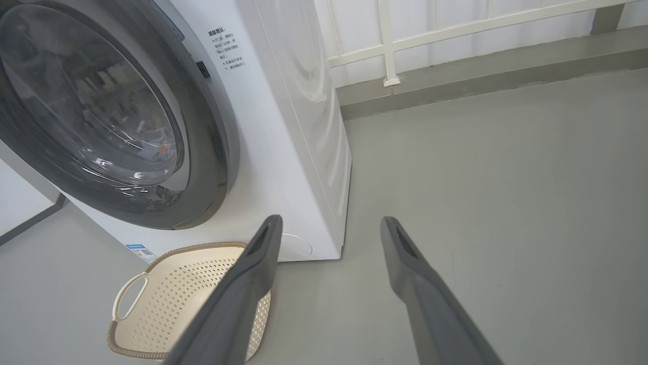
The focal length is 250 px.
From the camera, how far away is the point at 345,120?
3.315 feet

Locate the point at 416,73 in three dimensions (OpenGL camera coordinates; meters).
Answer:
(0.387, 0.452, -1.023)

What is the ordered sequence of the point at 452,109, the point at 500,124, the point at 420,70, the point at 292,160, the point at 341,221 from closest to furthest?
the point at 292,160
the point at 341,221
the point at 500,124
the point at 452,109
the point at 420,70

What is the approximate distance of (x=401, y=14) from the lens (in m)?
0.894

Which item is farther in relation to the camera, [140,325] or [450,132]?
[450,132]

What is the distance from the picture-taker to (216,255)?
1.729 feet

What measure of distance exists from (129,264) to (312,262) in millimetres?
602

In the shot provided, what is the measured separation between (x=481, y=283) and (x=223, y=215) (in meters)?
0.478

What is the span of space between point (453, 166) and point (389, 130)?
28.6cm

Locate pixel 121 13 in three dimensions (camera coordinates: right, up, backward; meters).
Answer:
(-0.195, 0.162, -0.225)

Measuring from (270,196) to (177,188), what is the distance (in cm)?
15.2

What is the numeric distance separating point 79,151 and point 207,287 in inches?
14.95

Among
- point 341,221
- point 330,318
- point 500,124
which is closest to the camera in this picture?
point 330,318

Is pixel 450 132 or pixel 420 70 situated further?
pixel 420 70

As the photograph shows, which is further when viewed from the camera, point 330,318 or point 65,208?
point 65,208

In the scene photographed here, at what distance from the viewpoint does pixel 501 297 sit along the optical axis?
0.389 meters

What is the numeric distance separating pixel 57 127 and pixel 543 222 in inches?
35.67

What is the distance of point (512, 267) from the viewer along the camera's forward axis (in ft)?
1.370

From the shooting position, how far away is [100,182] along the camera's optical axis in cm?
44.5

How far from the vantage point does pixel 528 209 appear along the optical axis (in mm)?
491

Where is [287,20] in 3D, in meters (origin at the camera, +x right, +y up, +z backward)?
(-0.055, 0.248, -0.375)

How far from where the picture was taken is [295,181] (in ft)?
1.281

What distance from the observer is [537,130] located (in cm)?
65.7
